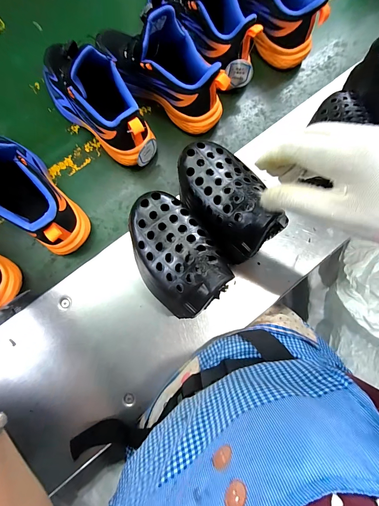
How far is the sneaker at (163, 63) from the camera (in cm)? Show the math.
Opposite edges: (113, 29), (203, 134)
True size across the view ≈ 23.2 cm
Size in pixels = √((203 - 113)² + (134 - 29)²) = 138 px
Focal length ≈ 270 px
Depth = focal length · true size / size in pixels = 270 · 23.2 / 138 = 45.4 cm
